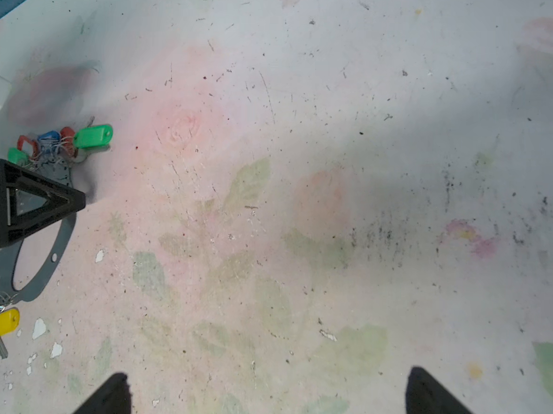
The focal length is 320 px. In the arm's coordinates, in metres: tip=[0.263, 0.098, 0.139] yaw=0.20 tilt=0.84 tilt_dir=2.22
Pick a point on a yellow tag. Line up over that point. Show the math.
Yellow tag: pixel (0, 324)
Where the gripper would land: (346, 339)
Offset right in the picture: about -0.372 m
Offset up in the picture: about 0.001 m
Picture right, in the arm's axes = (cos(yaw), sin(yaw)) = (cos(0.20), sin(0.20)) = (0.980, 0.199)
Picture up, in the arm's axes = (-sin(yaw), cos(yaw)) = (-0.199, 0.980)
Move = offset right * picture right + offset up * picture up = -0.372 * (0.980, 0.199) + 0.001 * (-0.199, 0.980) = (-0.365, -0.073) m
Target = tip + move = (0.263, 0.098) + (-0.365, -0.073) = (-0.102, 0.025) m
Distance to move = sqrt((-0.365)^2 + (-0.073)^2) = 0.372 m
Lined up before moving (within 0.02 m)? 0.372 >= 0.02, so no
